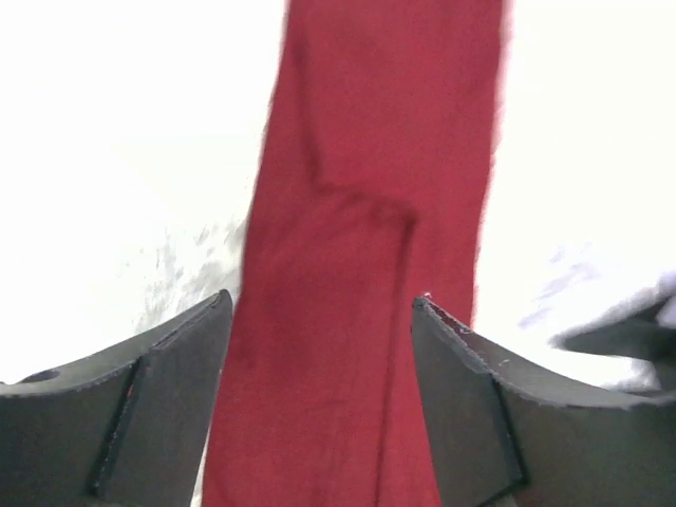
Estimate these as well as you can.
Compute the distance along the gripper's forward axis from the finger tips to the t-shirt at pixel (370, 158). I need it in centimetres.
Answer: 20.9 cm
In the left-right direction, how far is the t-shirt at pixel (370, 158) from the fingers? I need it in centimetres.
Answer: 3.2 cm right
